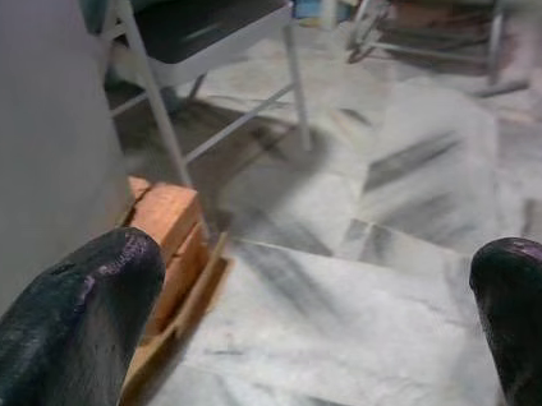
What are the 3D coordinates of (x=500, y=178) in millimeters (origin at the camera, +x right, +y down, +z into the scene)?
(546, -58, 1252)

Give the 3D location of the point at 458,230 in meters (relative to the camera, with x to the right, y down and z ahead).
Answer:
(0.401, 0.060, 1.120)

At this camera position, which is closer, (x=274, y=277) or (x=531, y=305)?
(x=531, y=305)

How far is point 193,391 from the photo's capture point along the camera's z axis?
0.857 m

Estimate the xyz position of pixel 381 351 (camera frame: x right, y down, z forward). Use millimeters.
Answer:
(193, 262, 907)

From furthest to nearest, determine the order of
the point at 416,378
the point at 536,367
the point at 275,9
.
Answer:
the point at 275,9 > the point at 416,378 > the point at 536,367

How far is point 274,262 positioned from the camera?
3.481ft

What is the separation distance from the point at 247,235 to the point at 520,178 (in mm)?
673

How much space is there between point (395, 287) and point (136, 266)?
0.967m

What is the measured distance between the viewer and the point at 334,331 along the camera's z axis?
0.938 m

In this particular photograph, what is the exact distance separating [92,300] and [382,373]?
2.887ft

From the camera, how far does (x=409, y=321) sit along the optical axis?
95.2cm

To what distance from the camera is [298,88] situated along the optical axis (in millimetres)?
1239

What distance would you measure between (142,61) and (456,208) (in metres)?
0.739

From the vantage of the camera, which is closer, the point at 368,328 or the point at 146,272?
the point at 146,272

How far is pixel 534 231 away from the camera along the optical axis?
111.9cm

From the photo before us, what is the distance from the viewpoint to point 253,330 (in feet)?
3.090

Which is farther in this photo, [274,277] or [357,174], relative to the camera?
[357,174]

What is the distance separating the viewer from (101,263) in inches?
3.17

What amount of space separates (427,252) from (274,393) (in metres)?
0.443

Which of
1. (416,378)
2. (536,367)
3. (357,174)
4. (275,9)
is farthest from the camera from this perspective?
(357,174)

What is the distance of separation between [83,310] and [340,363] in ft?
2.878

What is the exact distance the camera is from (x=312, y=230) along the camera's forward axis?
1.125 meters
